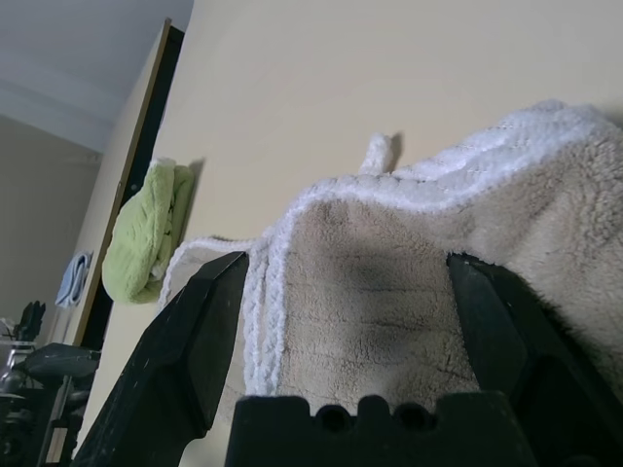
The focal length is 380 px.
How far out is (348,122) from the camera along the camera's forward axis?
19.8 centimetres

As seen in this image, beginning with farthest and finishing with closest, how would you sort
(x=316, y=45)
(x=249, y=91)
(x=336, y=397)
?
1. (x=249, y=91)
2. (x=316, y=45)
3. (x=336, y=397)

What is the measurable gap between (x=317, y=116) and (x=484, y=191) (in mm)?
154

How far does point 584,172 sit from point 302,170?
0.162m

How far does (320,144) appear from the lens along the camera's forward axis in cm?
21.6

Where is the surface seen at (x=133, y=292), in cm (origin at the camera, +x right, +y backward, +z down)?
(-17.6, -39.1, 6.0)

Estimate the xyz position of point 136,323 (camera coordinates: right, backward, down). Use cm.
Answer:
(-22.0, -49.7, 11.6)

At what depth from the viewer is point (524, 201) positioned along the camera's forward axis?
0.283 ft

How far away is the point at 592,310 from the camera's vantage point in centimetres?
7.7

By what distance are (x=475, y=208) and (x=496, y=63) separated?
6.9cm

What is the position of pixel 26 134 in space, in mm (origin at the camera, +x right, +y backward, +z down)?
(-1443, -1961, -517)

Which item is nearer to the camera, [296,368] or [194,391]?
[194,391]

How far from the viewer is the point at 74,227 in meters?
2.001

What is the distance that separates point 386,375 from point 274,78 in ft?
0.832

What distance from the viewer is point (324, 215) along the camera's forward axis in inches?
5.12

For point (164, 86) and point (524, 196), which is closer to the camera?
point (524, 196)

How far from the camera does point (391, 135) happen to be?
16.6cm

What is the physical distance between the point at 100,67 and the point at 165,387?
207.6 cm

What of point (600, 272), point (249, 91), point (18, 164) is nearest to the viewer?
point (600, 272)

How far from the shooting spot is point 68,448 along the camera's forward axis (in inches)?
9.26

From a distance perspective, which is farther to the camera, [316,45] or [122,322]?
[122,322]

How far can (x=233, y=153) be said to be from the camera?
34.6 cm

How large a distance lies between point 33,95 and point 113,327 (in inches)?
72.05
